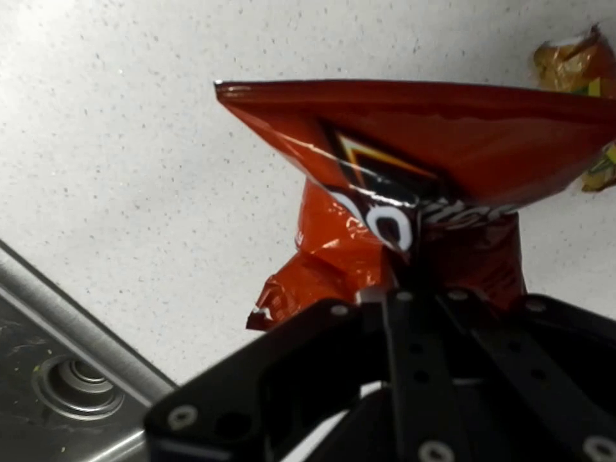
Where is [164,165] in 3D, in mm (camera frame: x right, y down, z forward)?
(-103, -47, 342)

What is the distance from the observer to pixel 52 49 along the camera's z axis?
0.305 m

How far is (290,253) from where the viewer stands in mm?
376

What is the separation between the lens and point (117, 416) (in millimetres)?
612

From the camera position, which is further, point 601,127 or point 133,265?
point 133,265

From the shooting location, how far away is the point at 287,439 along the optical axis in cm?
10.4

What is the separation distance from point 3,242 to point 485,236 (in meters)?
0.363

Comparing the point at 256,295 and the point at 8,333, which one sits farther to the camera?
the point at 8,333

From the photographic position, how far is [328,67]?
31.1 cm

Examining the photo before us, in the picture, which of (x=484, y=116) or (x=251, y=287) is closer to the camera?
(x=484, y=116)

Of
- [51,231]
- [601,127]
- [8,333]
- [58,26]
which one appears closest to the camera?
[601,127]

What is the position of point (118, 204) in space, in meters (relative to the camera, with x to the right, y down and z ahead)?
(-0.141, -0.020, 0.355)

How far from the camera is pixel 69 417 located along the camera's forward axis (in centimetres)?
61.8

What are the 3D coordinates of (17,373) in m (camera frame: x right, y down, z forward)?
(-0.353, 0.174, 0.581)

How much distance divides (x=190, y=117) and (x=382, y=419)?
0.281 meters

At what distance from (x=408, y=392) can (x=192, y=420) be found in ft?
0.129

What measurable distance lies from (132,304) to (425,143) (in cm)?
33.8

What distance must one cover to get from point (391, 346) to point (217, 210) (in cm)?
27.6

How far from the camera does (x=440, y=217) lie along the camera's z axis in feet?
0.451

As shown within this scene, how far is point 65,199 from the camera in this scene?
0.352m

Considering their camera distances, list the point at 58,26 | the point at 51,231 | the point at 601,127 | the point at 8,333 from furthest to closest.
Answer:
the point at 8,333
the point at 51,231
the point at 58,26
the point at 601,127

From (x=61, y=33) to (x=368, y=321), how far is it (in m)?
0.287

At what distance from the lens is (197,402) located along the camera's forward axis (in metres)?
0.090
